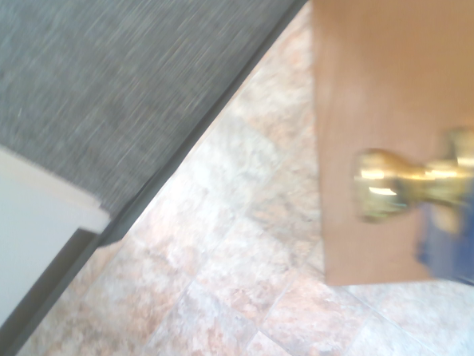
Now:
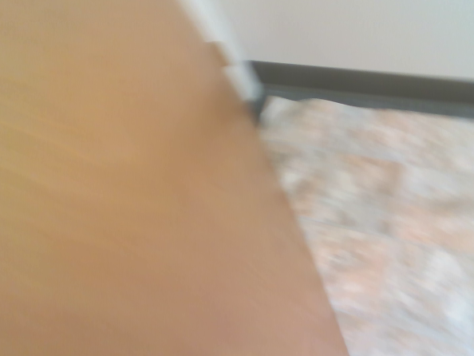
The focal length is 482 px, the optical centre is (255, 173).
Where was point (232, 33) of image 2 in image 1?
out of view
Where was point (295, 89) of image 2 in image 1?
out of view
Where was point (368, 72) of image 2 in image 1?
out of view
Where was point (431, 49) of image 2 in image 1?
out of view
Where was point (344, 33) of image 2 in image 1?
out of view
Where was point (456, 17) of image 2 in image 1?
out of view
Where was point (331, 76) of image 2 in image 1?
out of view
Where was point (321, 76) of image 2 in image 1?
out of view
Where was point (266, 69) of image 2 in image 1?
out of view
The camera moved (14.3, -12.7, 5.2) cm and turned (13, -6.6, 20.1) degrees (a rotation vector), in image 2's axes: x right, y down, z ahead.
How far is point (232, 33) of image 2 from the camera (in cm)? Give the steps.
In image 1: out of view, so can't triangulate
Depth ≈ 139.4 cm
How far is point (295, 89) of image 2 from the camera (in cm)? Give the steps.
In image 1: out of view, so can't triangulate
Depth ≈ 146.8 cm
